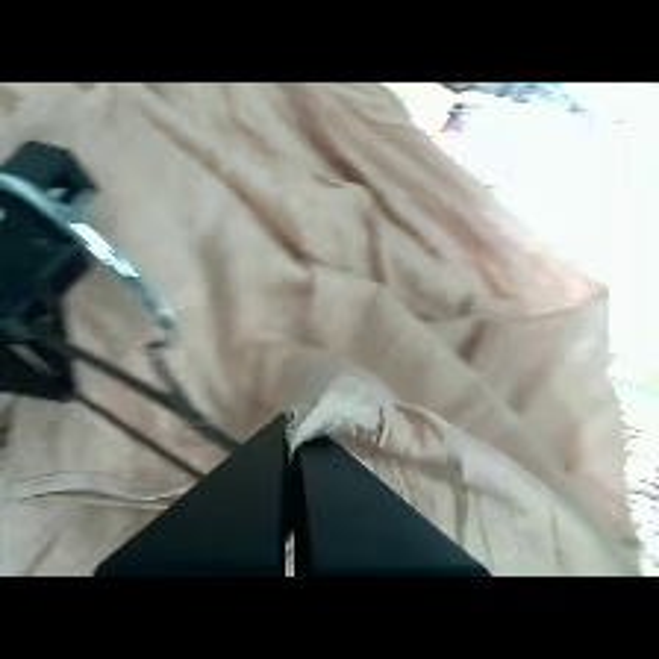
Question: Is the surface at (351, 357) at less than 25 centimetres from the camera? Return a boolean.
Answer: False

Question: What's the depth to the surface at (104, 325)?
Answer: Close to 0.406 metres.

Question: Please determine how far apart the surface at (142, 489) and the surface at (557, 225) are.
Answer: roughly 0.310 metres

